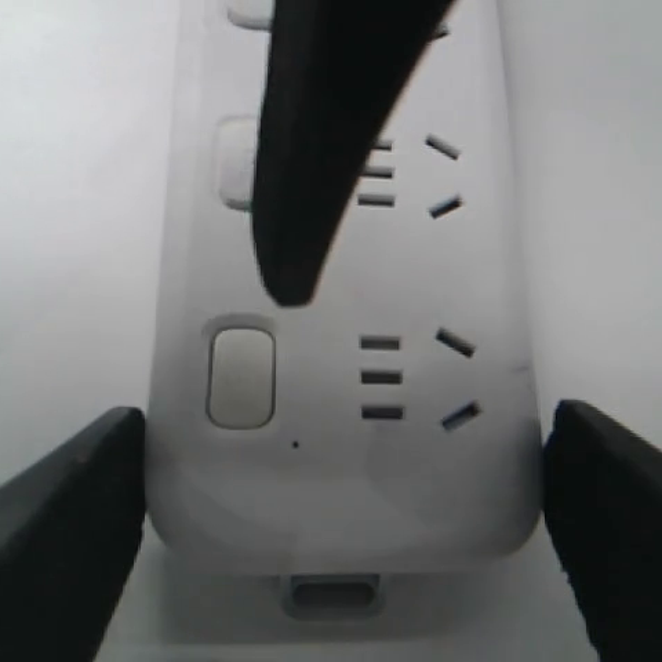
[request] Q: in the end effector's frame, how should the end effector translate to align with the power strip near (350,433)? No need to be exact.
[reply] 0.00 m right, 0.01 m up.
